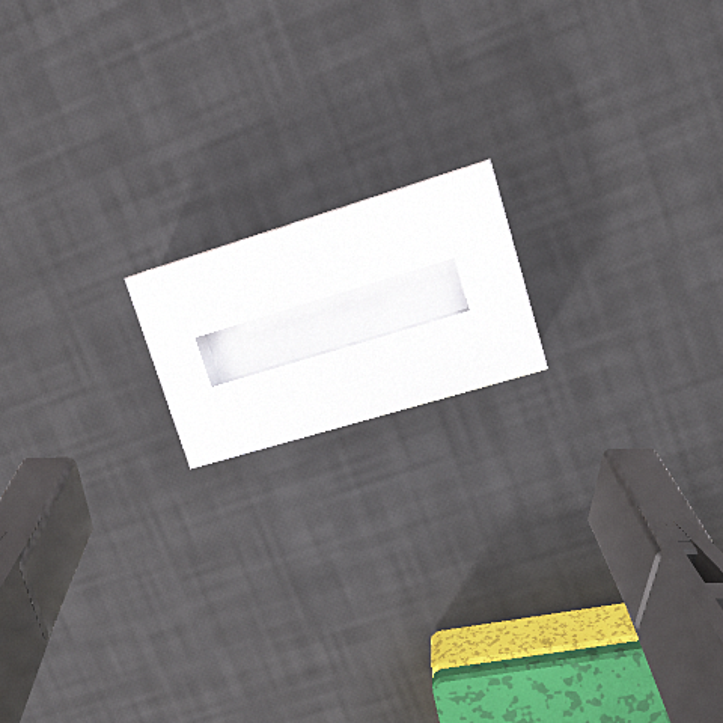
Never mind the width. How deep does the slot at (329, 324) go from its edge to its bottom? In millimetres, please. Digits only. 9
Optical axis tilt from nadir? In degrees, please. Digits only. 10
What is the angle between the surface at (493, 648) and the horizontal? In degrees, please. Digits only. 89
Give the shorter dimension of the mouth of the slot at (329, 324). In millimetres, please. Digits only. 14
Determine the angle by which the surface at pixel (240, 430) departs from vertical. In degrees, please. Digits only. 90
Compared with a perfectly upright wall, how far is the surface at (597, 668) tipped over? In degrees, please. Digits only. 89
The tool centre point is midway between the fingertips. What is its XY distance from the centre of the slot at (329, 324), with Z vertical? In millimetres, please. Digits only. 24
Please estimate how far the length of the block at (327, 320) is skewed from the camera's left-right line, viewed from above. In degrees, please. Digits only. 17
